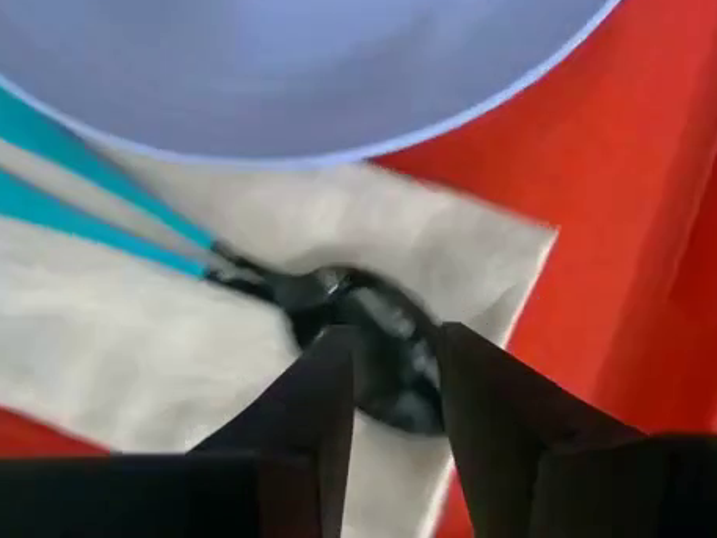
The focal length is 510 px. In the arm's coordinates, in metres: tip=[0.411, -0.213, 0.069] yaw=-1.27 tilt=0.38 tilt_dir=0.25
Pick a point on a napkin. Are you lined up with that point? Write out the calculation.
Napkin: pixel (21, 312)
Where the gripper would land: (374, 318)
Error right in the picture ≈ -0.119 m
Error up in the picture ≈ 0.001 m
Picture right, in the arm's axes = (cos(yaw), sin(yaw)) = (cos(-1.27), sin(-1.27)) = (0.296, -0.955)
Picture up, in the arm's axes = (-sin(yaw), cos(yaw)) = (0.955, 0.296)
Move = error right × picture right + error up × picture up = -0.119 × (0.296, -0.955) + 0.001 × (0.955, 0.296) = (-0.034, 0.114) m
New position = tip + move = (0.411, -0.213) + (-0.034, 0.114) = (0.377, -0.099) m
Distance to move = √((-0.034)² + 0.114²) = 0.119 m
Lined up (within 0.02 m)? 0.119 ≥ 0.02, so no
